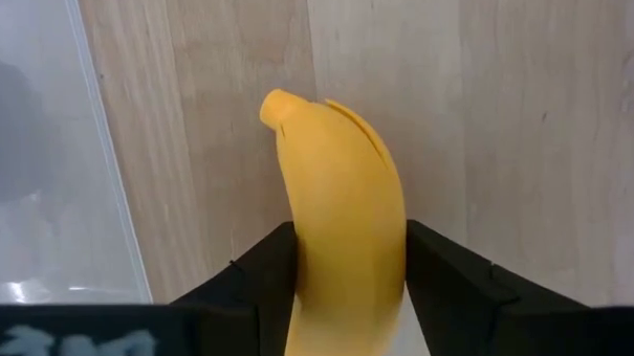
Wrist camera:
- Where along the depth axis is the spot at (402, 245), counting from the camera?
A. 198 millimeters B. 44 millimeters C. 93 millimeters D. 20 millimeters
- C. 93 millimeters
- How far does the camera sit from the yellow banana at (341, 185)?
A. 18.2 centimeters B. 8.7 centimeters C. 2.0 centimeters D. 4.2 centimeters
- B. 8.7 centimeters
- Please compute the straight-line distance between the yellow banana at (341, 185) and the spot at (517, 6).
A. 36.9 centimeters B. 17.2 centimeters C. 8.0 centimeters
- C. 8.0 centimeters
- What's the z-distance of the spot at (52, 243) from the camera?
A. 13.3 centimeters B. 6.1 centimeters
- A. 13.3 centimeters
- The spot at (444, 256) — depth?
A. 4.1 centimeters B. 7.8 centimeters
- B. 7.8 centimeters
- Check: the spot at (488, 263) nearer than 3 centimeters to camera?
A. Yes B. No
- B. No
